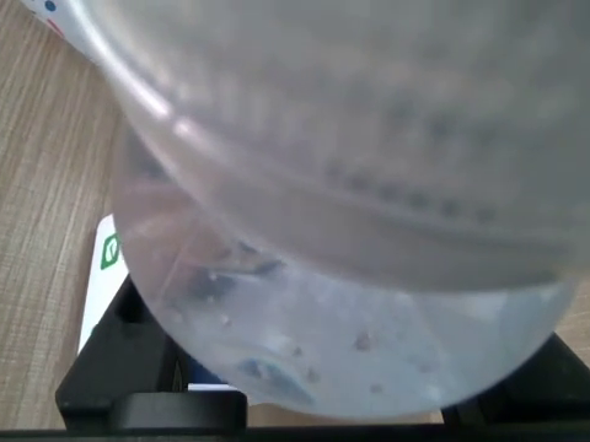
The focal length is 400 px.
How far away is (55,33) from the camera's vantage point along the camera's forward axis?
0.753 feet

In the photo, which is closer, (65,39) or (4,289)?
(4,289)

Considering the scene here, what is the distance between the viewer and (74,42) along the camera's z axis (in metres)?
0.238

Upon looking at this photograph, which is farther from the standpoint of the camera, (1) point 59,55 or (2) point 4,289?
(1) point 59,55

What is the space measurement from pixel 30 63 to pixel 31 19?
0.106 ft

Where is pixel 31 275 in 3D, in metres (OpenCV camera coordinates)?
(-0.123, 0.026, 0.177)

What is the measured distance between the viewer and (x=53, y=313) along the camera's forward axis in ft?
0.589

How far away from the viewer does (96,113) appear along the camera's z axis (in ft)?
0.766

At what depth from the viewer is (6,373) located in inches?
6.24

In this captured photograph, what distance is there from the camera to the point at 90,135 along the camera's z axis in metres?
0.225

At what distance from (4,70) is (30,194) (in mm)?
71

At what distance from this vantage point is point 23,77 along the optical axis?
205 millimetres

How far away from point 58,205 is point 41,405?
0.312ft

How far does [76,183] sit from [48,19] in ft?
0.356

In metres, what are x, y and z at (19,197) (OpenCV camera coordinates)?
(-0.134, -0.012, 0.183)

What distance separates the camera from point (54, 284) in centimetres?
18.4
